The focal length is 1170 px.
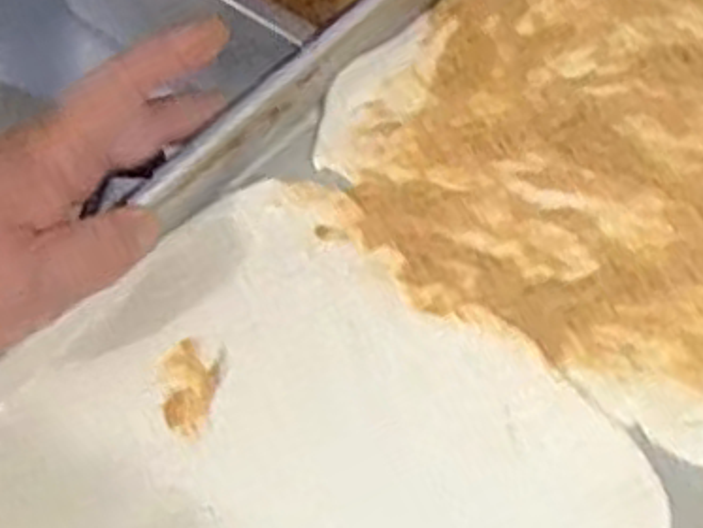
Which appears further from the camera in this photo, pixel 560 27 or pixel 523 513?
pixel 560 27

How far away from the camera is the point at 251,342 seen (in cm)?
39.1

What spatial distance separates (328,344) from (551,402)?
7.5 cm

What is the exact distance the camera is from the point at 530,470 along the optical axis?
1.266ft

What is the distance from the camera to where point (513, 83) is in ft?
1.446

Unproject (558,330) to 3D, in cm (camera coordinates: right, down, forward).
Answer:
(6.9, 2.2, 40.2)

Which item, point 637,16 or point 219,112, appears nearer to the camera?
point 219,112

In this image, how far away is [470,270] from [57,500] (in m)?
0.157

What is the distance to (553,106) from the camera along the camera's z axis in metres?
0.437

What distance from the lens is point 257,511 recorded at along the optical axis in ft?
1.227

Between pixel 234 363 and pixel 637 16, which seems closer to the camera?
pixel 234 363

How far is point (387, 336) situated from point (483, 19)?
0.453 ft

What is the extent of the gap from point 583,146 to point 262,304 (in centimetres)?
13.2

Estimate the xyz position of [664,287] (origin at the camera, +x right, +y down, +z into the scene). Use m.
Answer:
(0.107, 0.008, 0.414)

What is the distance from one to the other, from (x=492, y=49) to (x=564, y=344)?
0.119 metres

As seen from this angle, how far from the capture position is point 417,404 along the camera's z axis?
389mm

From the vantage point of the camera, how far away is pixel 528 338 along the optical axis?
0.400 m

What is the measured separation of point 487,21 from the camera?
0.453 meters

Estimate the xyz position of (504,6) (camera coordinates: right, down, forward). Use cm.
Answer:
(5.9, -10.0, 45.5)

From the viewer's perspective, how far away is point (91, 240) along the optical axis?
361 millimetres

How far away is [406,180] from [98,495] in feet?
0.498
